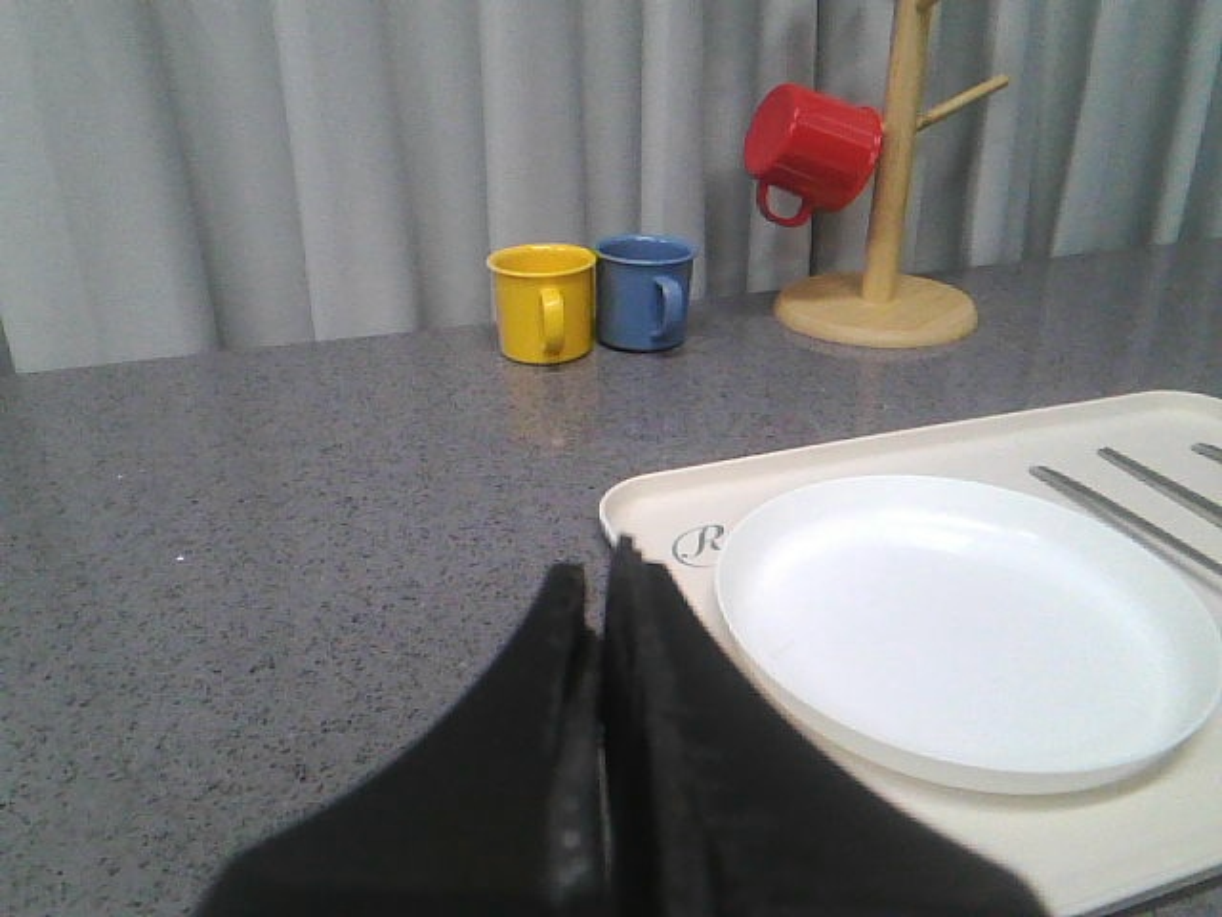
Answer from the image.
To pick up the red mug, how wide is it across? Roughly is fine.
9 cm.

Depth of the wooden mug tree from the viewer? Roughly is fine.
71 cm.

